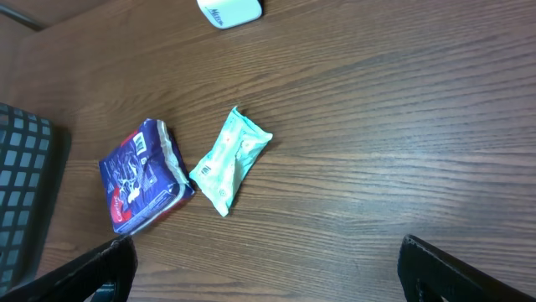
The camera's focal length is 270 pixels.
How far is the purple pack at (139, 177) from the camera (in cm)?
41.2
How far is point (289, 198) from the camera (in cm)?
33.9
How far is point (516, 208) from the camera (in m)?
0.242
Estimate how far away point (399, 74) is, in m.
0.309
